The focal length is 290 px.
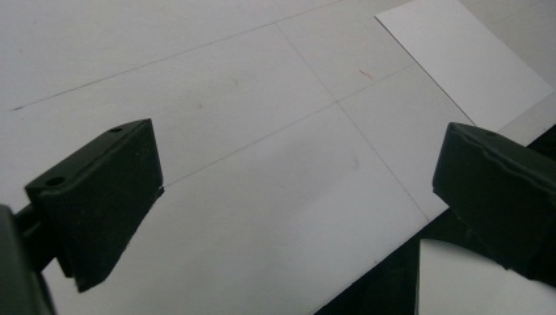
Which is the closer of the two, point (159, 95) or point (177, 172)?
point (177, 172)

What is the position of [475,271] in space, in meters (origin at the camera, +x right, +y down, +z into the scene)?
(0.153, 0.088, 0.218)

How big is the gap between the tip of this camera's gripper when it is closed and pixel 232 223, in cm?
8.3

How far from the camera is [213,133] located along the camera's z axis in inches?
7.60

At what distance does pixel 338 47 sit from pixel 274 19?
0.201 ft

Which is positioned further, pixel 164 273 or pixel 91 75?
pixel 91 75

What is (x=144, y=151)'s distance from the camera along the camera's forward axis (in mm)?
82

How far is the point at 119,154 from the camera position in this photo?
0.07 m

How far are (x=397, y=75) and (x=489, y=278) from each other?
0.575ft

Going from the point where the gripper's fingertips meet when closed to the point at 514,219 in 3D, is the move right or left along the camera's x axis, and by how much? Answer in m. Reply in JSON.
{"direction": "right", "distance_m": 0.050}

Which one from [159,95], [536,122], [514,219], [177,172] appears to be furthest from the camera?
[536,122]

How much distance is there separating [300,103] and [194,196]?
0.10 m

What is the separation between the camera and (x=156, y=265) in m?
0.15

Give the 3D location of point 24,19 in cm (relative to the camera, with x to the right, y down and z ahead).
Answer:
(-18.4, -10.1, 20.6)

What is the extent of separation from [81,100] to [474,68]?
0.32m

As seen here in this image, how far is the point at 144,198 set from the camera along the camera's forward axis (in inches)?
3.23

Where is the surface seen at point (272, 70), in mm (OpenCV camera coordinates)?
(-5, -69, 223)

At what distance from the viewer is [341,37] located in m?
0.25

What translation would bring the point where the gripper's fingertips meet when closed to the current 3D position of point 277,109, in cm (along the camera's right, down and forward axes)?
(-0.5, -3.1, 10.2)

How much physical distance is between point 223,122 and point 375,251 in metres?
0.13

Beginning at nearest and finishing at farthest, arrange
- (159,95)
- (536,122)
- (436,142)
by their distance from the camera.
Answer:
(159,95) → (436,142) → (536,122)

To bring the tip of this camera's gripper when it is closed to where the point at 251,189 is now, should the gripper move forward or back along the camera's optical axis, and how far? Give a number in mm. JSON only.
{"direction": "forward", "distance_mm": 73}

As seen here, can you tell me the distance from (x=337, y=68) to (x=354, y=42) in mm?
37

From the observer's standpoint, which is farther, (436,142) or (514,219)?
(436,142)

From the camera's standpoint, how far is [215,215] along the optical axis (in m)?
0.17

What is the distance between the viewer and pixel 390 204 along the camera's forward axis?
19.2 cm

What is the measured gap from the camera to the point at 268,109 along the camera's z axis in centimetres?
20.8
